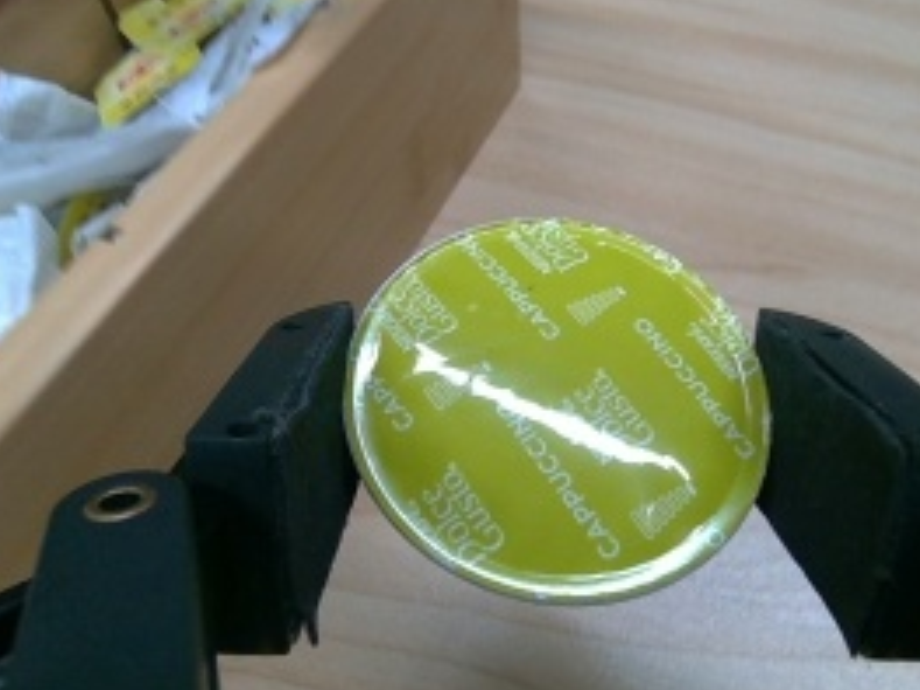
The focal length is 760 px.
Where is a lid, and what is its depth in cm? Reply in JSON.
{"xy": [557, 418], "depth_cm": 8.1}
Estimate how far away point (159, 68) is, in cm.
17.8
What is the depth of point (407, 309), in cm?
8.8
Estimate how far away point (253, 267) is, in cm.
14.8
